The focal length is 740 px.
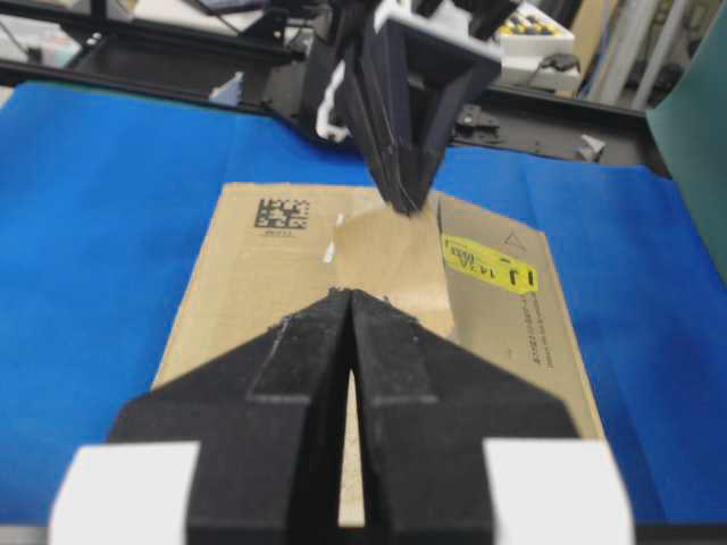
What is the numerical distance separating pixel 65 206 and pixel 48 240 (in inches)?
1.95

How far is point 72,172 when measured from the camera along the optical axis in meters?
0.64

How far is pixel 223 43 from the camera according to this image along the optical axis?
90.8 centimetres

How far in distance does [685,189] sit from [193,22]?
0.68 metres

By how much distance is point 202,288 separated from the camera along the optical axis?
14.63 inches

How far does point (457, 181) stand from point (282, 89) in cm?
24.3

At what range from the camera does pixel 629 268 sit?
2.119 feet

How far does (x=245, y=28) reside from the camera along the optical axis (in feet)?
3.06

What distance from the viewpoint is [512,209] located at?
26.90 inches

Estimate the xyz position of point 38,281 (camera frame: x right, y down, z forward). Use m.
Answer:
(-0.227, -0.001, 0.521)

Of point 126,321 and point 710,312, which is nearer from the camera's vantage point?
point 126,321

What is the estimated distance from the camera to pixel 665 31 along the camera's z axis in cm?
263.3

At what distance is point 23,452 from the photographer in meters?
0.41

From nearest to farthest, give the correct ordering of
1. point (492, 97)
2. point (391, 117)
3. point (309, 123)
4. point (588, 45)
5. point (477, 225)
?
point (391, 117) → point (477, 225) → point (309, 123) → point (492, 97) → point (588, 45)

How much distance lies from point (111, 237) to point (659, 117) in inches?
25.28

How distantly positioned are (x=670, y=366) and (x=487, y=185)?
0.25 metres

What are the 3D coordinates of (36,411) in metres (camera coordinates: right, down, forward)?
(-0.188, 0.076, 0.429)

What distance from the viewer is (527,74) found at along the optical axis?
1.12 meters

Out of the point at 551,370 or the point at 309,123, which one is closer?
the point at 551,370

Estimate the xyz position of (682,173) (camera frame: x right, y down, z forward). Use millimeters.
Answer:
(344, -116, 787)

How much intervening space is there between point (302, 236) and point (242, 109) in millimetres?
413

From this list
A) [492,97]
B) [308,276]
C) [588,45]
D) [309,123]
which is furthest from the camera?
[588,45]

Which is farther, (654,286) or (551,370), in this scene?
(654,286)
